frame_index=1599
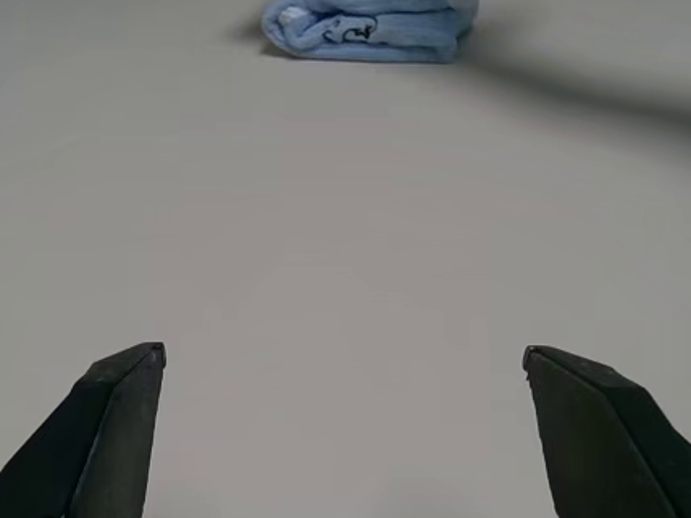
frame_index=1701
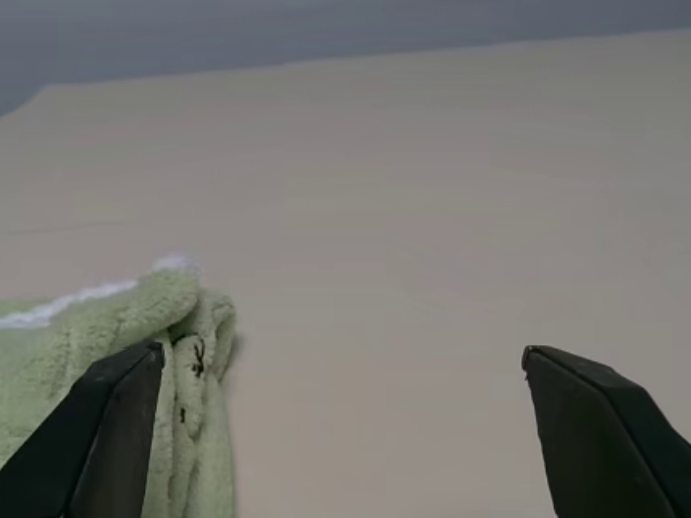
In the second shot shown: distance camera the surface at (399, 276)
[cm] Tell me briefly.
The surface at (399, 276) is at a depth of 33.9 centimetres.
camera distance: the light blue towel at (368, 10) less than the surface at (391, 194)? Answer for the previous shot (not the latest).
no
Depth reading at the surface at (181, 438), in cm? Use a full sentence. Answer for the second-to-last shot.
Along the camera's viewing axis, the surface at (181, 438) is 21.6 centimetres out.
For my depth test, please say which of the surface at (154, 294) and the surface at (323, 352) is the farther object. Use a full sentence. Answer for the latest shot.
Measured from the camera, the farther of the surface at (154, 294) and the surface at (323, 352) is the surface at (323, 352).
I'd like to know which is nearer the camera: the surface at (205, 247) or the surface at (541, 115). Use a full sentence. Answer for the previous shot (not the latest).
When the surface at (205, 247) and the surface at (541, 115) are compared by distance to the camera, the closer is the surface at (205, 247).
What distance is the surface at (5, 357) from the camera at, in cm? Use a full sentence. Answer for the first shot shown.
The camera is separated from the surface at (5, 357) by 25.2 centimetres.
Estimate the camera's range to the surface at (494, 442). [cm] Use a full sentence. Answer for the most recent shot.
In camera coordinates, the surface at (494, 442) has a depth of 22.0 centimetres.
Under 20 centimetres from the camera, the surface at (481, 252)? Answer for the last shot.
no
